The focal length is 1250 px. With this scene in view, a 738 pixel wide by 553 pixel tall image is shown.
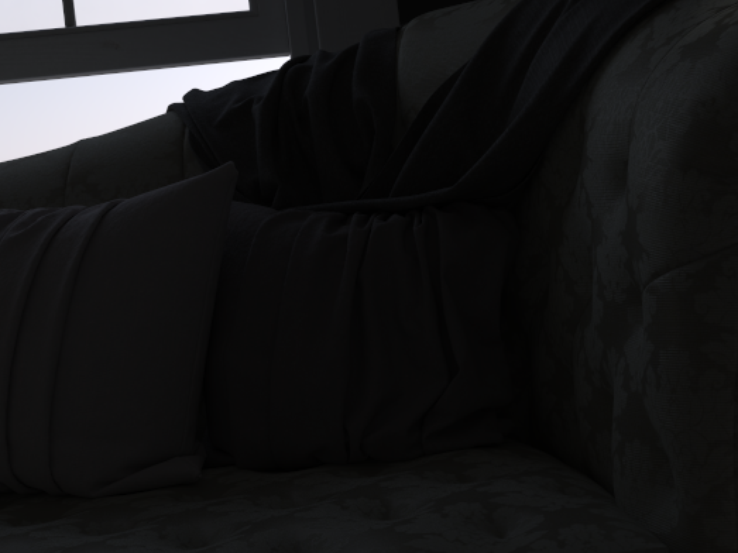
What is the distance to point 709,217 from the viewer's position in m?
1.21

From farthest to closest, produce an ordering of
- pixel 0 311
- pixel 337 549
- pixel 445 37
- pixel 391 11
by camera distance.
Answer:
pixel 391 11
pixel 445 37
pixel 0 311
pixel 337 549

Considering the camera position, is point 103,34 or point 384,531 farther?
point 103,34

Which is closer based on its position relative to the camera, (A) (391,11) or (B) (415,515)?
(B) (415,515)

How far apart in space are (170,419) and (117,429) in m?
0.07

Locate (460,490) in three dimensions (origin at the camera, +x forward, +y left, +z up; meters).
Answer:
(1.42, -0.10, -0.24)

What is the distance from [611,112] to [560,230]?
8.5 inches

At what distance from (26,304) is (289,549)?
25.3 inches

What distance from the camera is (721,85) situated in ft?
3.98

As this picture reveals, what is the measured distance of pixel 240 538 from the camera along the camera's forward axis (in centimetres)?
134

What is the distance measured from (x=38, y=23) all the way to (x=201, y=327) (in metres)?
1.25

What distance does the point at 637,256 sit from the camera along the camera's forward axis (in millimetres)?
1314

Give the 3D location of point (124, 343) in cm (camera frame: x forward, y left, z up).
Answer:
(171, 33, -9)

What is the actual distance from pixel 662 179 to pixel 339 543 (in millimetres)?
497

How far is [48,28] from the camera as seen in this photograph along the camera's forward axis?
273cm

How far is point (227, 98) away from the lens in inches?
86.4

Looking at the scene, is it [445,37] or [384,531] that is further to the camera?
[445,37]

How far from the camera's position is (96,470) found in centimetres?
166

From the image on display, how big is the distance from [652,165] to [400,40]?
907 mm

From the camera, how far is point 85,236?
1.78m

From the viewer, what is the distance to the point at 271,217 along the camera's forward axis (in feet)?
6.12

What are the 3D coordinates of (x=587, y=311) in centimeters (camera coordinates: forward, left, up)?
(158, -28, -4)

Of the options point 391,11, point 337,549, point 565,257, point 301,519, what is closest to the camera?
point 337,549
